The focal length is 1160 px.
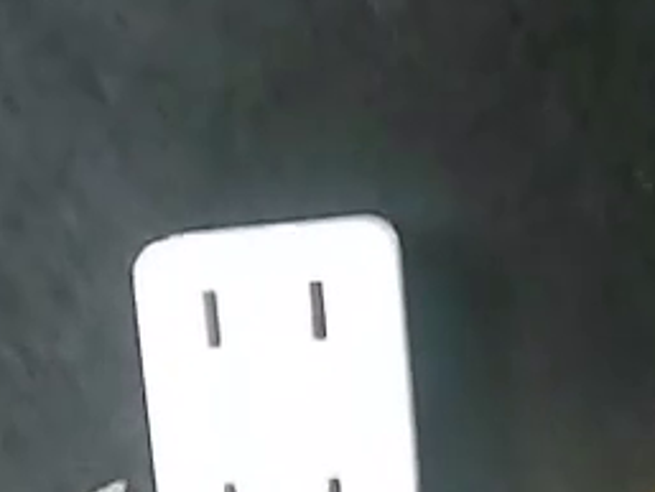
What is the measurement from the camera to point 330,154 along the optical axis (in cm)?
14.6

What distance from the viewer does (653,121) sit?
14.3 cm

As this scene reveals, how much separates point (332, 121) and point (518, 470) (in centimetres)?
4.9

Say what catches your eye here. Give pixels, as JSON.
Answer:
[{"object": "socket", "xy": [268, 424]}]

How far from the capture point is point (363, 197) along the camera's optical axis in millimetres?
146

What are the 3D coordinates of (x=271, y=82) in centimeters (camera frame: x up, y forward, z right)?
(2.0, 14.6, -0.7)

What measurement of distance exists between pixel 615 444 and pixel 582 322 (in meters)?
0.016

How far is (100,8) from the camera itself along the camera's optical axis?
0.483 feet

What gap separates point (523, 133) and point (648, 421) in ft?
0.124

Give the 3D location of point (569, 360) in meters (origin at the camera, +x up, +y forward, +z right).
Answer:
(-0.014, 0.145, 0.029)

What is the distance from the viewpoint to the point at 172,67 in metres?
0.147

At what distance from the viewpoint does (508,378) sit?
14.6 centimetres

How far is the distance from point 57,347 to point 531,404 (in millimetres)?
61

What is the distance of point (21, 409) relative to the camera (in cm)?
15.0

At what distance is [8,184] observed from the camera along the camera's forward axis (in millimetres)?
149
